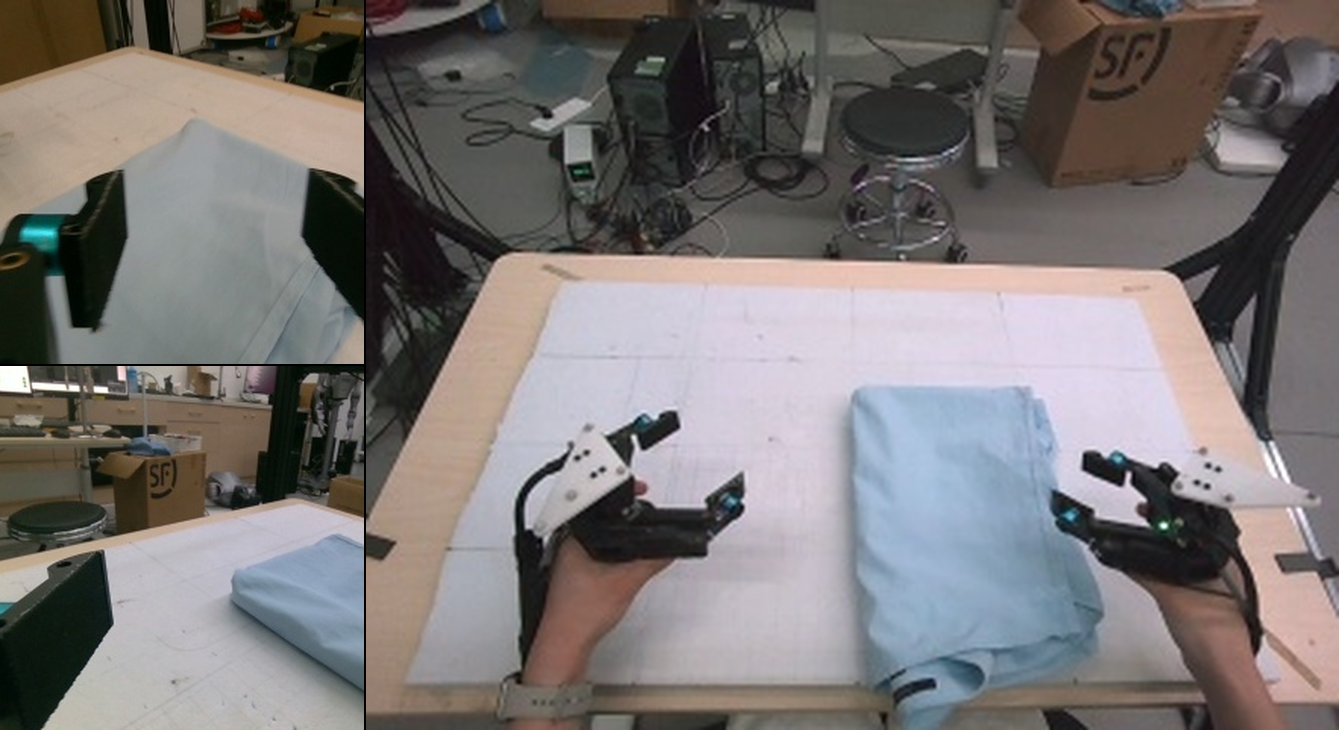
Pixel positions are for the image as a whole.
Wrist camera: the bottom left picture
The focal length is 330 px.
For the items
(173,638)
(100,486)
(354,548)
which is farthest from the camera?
(100,486)

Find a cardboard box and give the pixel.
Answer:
[151,489]

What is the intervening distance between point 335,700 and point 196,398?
3075 millimetres

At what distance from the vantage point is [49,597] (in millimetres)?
72

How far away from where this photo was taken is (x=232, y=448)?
331.5 centimetres

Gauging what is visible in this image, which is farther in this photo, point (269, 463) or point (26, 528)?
point (269, 463)

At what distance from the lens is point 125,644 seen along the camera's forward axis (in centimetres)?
27.7

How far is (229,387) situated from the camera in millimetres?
3464

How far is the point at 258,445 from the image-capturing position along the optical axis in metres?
3.47

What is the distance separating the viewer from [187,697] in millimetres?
224

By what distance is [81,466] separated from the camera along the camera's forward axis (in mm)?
1969

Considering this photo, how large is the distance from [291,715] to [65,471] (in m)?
1.98

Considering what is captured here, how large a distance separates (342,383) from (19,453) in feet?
9.51

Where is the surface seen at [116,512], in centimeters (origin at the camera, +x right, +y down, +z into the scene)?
(-38.3, -21.3, 206.0)

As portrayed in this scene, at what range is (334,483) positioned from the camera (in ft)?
7.31

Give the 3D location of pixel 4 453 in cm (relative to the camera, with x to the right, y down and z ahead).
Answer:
(-111.3, -60.3, 228.8)

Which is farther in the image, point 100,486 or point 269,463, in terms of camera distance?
point 100,486

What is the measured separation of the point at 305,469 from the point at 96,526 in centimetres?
313.6
